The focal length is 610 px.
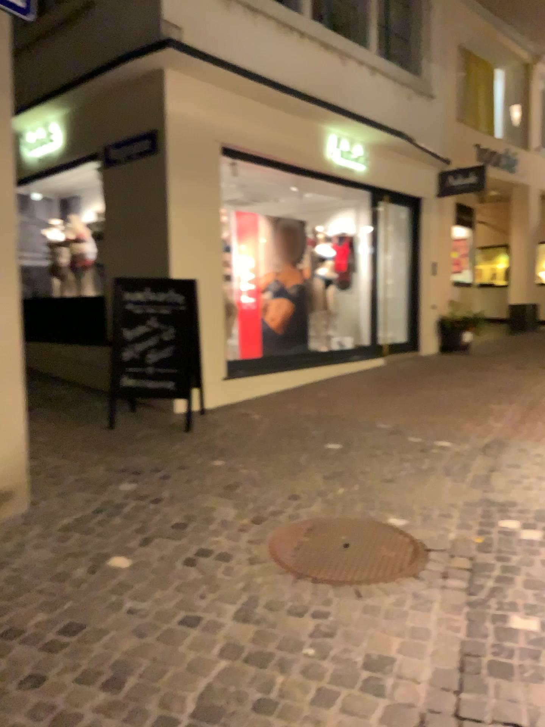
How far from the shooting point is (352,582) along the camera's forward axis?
2.56 m

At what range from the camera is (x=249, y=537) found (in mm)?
2998

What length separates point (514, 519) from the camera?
3115mm

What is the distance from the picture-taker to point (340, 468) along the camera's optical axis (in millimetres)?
3988

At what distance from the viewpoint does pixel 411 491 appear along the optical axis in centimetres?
359

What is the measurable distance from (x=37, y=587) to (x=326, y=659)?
4.09 feet

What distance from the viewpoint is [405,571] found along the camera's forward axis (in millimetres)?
2646

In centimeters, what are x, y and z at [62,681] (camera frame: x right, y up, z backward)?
(-66, -103, -193)

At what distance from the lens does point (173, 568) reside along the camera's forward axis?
267cm

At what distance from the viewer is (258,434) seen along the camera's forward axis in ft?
15.5

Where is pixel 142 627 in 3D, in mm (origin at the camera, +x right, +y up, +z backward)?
(-469, -985, -2219)

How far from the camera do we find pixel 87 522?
3137 mm

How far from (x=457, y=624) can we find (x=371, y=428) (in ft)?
8.86

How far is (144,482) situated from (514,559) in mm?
2092

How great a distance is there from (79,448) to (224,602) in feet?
7.50

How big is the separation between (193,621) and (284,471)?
1727mm

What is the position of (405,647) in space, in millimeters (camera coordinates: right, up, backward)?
(460, -998, -2094)
